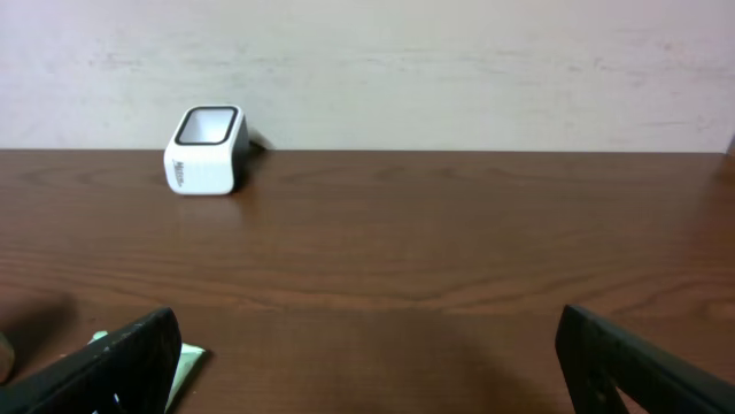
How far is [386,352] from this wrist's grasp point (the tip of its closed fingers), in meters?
0.204

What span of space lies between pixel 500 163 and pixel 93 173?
62.0 cm

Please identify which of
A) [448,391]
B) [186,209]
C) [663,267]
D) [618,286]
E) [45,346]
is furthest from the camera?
[186,209]

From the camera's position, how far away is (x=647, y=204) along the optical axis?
46.5 centimetres

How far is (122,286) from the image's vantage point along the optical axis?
0.347 meters

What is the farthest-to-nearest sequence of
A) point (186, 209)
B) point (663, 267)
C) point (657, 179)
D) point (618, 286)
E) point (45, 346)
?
point (657, 179)
point (186, 209)
point (663, 267)
point (618, 286)
point (45, 346)

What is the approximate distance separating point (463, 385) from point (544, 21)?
49.5 cm

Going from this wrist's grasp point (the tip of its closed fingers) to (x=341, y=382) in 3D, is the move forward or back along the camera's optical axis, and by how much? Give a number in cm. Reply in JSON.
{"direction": "forward", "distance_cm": 16.7}

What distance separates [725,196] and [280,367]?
587mm

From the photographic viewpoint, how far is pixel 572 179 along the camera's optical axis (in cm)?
52.5

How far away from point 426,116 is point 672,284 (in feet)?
1.233

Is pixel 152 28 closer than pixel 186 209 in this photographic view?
No

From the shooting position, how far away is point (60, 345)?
29.0cm

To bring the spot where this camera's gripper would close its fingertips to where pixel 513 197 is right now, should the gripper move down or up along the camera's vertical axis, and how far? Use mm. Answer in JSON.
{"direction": "up", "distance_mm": 46}

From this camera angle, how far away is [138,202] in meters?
0.481

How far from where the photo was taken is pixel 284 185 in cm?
51.7

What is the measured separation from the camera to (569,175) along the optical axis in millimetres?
536

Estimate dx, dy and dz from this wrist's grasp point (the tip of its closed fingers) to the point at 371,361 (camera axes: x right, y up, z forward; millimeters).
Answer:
(6, -81, 181)

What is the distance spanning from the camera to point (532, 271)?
359 mm

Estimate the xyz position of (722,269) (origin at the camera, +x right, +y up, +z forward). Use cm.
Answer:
(34.9, -6.2, 35.9)

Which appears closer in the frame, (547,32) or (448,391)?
(448,391)

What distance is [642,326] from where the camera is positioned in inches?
11.84

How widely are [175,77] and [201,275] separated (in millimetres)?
361

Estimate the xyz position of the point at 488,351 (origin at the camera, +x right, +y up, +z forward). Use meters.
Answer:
(0.095, -0.111, 0.283)

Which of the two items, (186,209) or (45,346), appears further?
(186,209)

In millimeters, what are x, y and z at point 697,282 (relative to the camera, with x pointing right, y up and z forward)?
(311, -72, 344)

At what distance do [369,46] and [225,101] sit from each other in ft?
0.787
